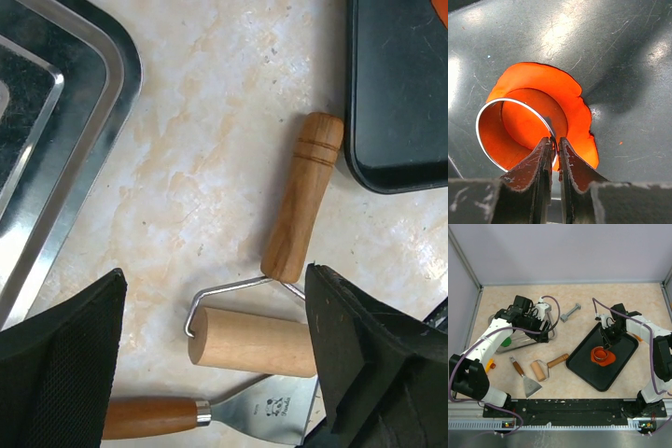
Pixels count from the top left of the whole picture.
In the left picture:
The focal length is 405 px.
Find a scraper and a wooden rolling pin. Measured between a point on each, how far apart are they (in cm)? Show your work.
Scraper: pixel (260, 410), depth ≈ 33.7 cm
Wooden rolling pin: pixel (255, 342), depth ≈ 28.0 cm
Offset across the image ≈ 7.5 cm
Depth offset = 33.7 - 28.0 = 5.7 cm
Distance = sqrt(offset across the image^2 + depth offset^2) = sqrt(7.5^2 + 5.7^2) = 9.4 cm
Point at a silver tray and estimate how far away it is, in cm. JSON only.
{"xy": [6, 139], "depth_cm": 24.0}
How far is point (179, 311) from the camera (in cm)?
29.9
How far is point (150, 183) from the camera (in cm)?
26.9
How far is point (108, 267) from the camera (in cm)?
27.7
